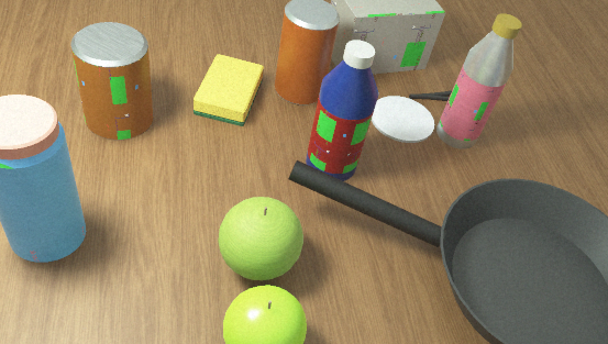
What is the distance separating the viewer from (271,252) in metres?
0.53

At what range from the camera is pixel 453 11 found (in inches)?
38.94

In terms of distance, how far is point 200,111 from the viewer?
71.6 centimetres

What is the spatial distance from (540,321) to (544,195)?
158mm

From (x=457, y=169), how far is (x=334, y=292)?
0.832ft

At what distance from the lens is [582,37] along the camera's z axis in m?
1.00

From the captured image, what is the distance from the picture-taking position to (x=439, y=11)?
31.08 inches

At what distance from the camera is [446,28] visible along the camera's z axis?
3.116 ft

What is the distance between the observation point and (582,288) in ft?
2.03

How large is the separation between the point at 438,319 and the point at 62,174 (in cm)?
37.3

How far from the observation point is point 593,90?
2.932ft

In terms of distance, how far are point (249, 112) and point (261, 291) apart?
29.9cm

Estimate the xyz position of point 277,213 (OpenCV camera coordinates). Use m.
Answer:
(-0.024, 0.039, 0.542)

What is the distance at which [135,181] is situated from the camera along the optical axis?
639 millimetres

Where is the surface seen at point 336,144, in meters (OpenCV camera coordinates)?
(0.036, -0.030, 0.635)

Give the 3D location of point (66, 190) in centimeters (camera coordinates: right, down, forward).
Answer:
(-20.2, 1.6, 51.1)
